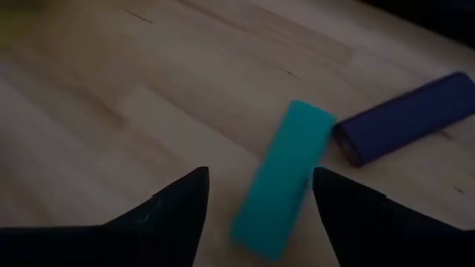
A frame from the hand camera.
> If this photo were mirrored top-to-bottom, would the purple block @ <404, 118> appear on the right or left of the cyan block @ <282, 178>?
right
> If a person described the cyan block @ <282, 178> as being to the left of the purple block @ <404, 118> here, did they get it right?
yes
